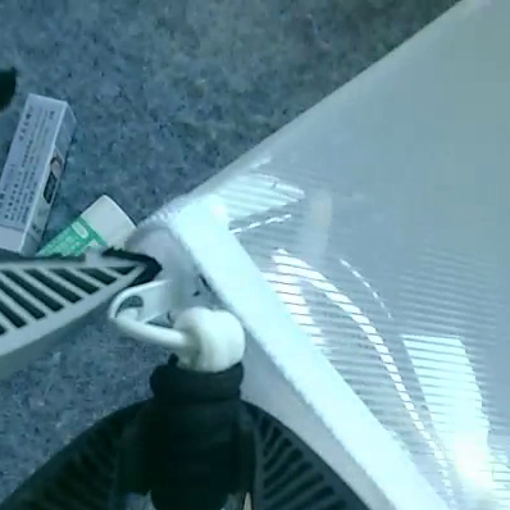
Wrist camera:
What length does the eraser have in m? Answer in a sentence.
That's around 0.061 meters.
